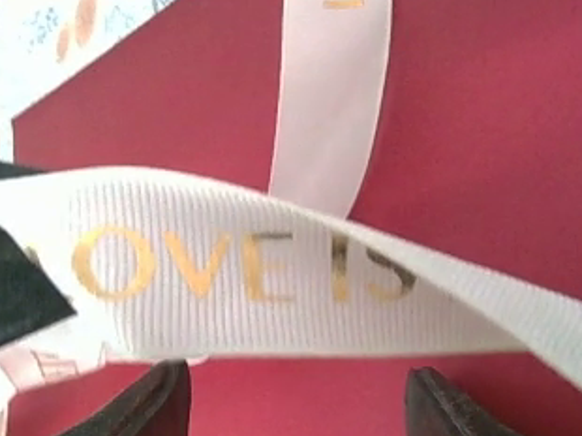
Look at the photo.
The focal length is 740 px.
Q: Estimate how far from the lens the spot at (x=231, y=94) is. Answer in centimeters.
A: 20.3 centimetres
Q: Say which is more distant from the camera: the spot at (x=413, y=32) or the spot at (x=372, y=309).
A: The spot at (x=413, y=32)
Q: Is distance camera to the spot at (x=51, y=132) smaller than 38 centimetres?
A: Yep
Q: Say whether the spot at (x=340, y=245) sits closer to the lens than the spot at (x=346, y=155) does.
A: Yep
